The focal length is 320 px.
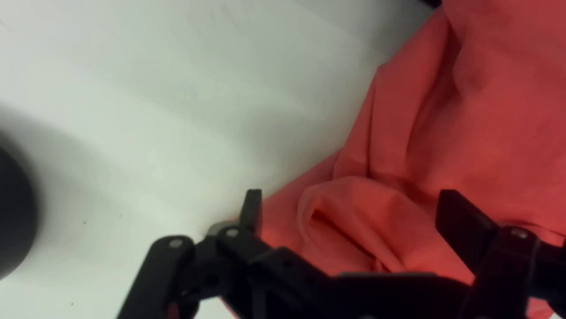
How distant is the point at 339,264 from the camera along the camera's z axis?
0.633ft

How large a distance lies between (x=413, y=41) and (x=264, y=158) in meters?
0.118

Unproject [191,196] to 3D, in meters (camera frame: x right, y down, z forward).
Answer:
(-0.066, 0.025, 0.231)

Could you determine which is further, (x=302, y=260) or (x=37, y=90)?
(x=37, y=90)

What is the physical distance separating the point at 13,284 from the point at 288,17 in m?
0.277

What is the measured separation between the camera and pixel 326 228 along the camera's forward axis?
0.199m

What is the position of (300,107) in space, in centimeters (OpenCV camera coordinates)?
(1.1, -3.6, 22.2)

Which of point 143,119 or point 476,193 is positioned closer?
point 476,193

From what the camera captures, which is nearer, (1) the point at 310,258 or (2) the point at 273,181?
(1) the point at 310,258

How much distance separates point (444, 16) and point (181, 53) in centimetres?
16.1

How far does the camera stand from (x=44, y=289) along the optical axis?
0.242m

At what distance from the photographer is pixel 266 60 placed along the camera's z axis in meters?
0.216

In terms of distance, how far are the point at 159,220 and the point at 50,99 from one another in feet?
0.358

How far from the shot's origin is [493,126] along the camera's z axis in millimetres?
174

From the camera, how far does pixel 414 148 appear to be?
196 mm

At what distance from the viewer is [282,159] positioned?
0.227 m

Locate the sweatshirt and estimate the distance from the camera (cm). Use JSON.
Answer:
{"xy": [495, 124], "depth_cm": 17.3}

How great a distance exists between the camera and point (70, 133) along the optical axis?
223mm
